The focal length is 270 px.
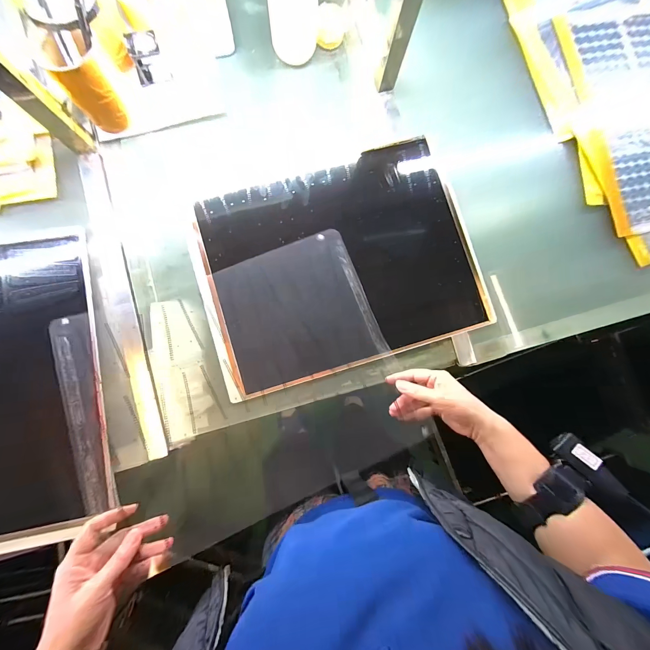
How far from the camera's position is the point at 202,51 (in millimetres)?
465

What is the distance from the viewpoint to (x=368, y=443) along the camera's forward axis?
47.35 inches

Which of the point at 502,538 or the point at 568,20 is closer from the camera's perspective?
the point at 502,538

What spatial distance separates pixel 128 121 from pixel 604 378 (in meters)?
1.844

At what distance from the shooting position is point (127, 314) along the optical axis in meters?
0.418

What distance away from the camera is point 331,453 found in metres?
1.194

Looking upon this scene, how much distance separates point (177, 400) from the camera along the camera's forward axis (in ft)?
1.371

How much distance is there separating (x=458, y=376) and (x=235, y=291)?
0.935 m

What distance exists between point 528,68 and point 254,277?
671 mm

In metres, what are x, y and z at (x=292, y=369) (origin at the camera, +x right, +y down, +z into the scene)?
(-0.051, 0.070, 0.431)

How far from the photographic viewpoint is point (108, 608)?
290 millimetres

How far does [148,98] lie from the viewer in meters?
0.451

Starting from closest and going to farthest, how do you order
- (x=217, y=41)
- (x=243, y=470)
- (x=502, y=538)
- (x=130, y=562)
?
(x=502, y=538)
(x=130, y=562)
(x=217, y=41)
(x=243, y=470)

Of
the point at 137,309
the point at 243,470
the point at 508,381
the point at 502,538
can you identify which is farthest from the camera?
the point at 508,381

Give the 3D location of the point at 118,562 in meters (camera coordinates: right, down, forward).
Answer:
(-0.231, 0.266, 0.307)

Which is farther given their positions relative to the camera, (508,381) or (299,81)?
(508,381)

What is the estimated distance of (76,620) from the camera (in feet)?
0.882

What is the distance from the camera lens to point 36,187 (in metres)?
0.434

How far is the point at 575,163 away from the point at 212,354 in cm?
73.9

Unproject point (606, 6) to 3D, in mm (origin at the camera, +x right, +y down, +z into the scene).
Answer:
(554, -627, 539)

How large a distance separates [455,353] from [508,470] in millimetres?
178

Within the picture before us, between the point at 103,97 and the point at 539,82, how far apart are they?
0.760 metres

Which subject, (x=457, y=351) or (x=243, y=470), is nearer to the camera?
(x=457, y=351)
